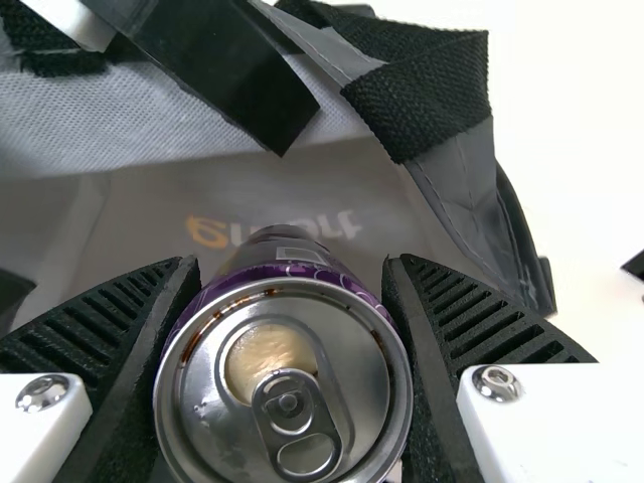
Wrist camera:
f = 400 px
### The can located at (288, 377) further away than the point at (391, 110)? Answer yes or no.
no

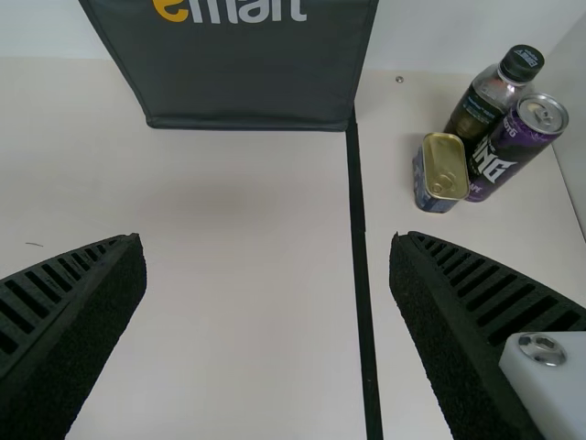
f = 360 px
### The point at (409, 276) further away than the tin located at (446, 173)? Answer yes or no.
no

